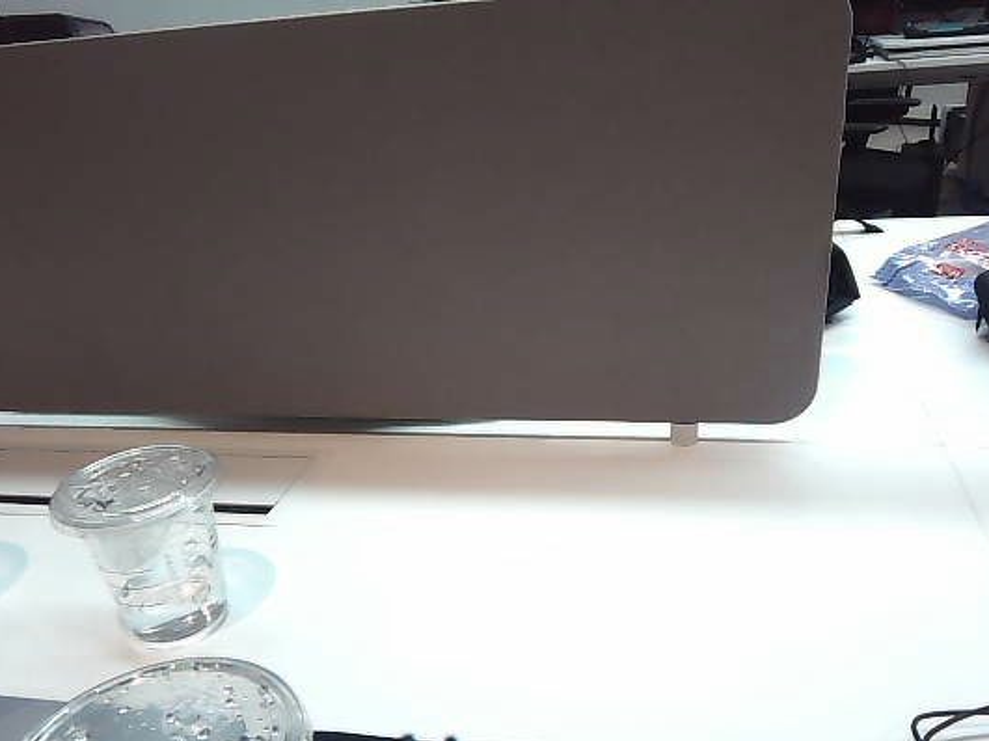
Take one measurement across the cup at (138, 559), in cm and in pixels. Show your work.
Physical span ≈ 12.4 cm
Edges: (131, 449), (144, 644)
Apparent span = sqrt((144 - 131)^2 + (644 - 449)^2) = 195 px
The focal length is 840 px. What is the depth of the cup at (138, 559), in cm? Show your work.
Distance from the camera = focal length * physical span / apparent span = 840 * 12.4 / 195 = 53.4 cm
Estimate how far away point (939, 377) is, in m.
0.805
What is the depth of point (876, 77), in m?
3.316
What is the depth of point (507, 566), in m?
0.588
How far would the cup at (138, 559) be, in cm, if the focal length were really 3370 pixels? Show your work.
Distance from the camera = focal length * physical span / apparent span = 3370 * 12.4 / 195 = 214.3 cm
